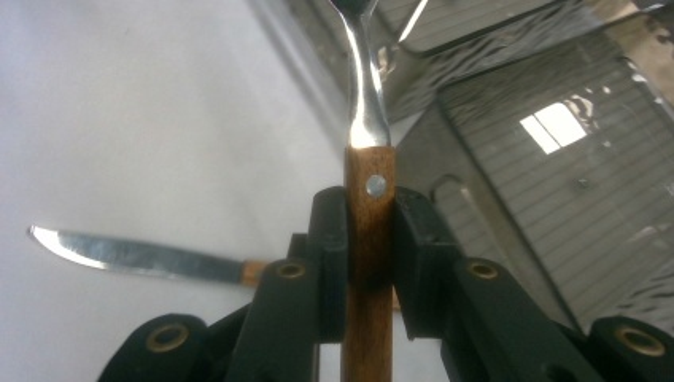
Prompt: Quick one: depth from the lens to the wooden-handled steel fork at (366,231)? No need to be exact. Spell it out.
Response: three inches

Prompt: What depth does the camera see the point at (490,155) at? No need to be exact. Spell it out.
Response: nine inches

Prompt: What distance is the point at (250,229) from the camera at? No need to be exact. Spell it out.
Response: eight inches

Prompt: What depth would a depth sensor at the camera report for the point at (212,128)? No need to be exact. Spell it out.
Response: eight inches

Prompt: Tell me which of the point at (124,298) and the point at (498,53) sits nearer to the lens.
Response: the point at (124,298)

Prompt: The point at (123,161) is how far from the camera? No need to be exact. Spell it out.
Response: eight inches

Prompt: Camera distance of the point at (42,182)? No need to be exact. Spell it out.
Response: seven inches

